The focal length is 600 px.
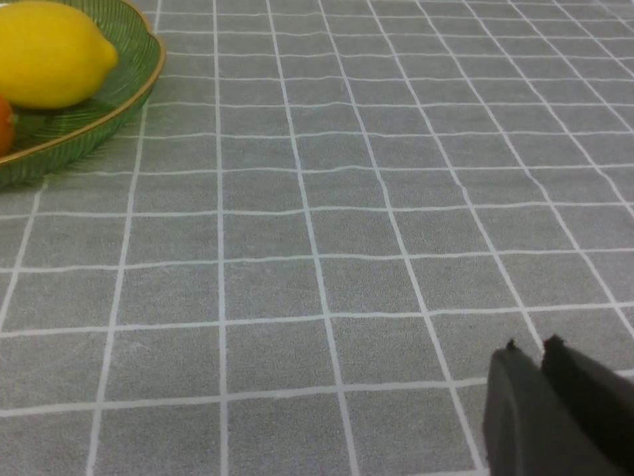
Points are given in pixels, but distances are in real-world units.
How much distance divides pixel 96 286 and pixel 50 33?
166 mm

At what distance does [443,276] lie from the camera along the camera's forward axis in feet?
1.008

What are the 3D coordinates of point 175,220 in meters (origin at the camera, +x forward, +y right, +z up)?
(0.323, -0.077, 0.010)

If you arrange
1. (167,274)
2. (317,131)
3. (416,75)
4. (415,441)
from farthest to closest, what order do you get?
(416,75) → (317,131) → (167,274) → (415,441)

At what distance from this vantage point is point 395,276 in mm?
304

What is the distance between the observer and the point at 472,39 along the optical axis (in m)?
0.547

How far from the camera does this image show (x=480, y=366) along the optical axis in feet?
0.869

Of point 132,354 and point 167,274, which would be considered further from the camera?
point 167,274

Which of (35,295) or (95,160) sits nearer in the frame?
(35,295)

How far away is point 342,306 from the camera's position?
0.285 m

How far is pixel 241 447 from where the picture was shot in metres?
0.228

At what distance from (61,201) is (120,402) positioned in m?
0.138

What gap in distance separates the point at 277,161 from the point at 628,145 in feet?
0.815

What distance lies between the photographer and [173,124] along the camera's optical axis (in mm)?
396

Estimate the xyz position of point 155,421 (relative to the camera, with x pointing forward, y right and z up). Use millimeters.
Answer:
(233, -64, -72)

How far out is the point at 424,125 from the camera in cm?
42.4

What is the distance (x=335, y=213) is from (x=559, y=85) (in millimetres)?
262

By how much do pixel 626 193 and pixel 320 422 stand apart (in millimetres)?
259

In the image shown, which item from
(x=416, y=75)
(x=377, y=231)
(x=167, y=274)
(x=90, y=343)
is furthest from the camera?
(x=416, y=75)

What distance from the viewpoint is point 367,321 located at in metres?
0.280

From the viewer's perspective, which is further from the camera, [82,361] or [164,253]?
[164,253]

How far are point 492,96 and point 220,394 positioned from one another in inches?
13.09

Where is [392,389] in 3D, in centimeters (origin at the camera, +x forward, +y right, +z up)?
(25.2, 3.2, -6.4)
